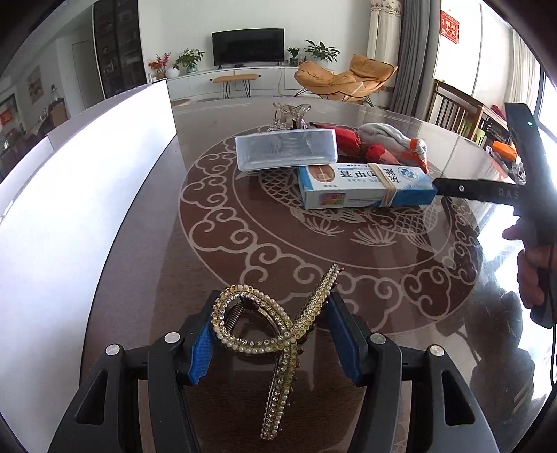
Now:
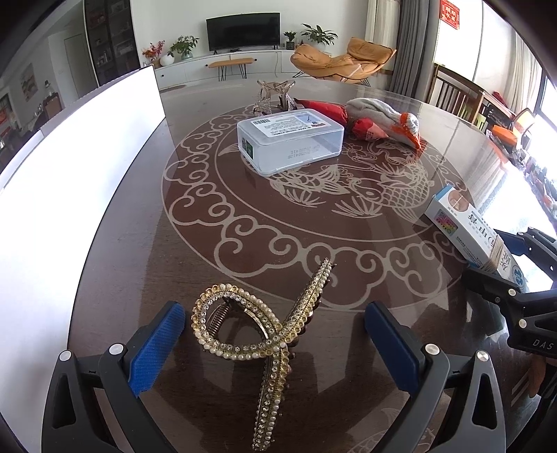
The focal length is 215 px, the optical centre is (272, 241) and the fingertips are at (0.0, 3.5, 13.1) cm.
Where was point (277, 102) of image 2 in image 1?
[290, 125]
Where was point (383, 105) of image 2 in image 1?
[393, 131]
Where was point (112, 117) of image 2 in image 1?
[126, 132]
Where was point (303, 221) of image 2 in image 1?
[324, 250]
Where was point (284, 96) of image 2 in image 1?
[299, 119]
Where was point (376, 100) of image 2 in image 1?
[387, 126]
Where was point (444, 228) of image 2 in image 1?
[451, 252]
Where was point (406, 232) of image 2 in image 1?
[418, 258]
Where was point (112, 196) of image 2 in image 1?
[124, 216]
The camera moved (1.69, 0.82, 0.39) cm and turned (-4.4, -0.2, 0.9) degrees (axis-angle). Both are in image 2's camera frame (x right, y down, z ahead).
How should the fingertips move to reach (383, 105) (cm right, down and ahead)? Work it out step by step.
Same point in image 1: (393, 131)
Lens distortion: too large to triangulate
Estimated depth: about 19.5 cm
Right of the camera: about 13.3 cm
Down from the camera: about -16.4 cm
From the fingertips = (right, down, depth) - fingertips = (13.3, -16.4, 19.5) - (0.0, 3.5, 13.1) = (13.3, -19.9, 6.4) cm
Would the fingertips close on that exact spot? no
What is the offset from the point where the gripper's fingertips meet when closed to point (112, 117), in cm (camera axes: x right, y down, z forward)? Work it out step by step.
Same point in image 1: (126, 132)
Lens distortion: too large to triangulate
Estimated depth: about 14.7 cm
Right of the camera: about -16.7 cm
Down from the camera: about -12.9 cm
From the fingertips = (right, down, depth) - fingertips = (-16.7, -12.9, 14.7) - (0.0, 3.5, 13.1) = (-16.7, -16.4, 1.6) cm
Would the fingertips close on that exact spot? no
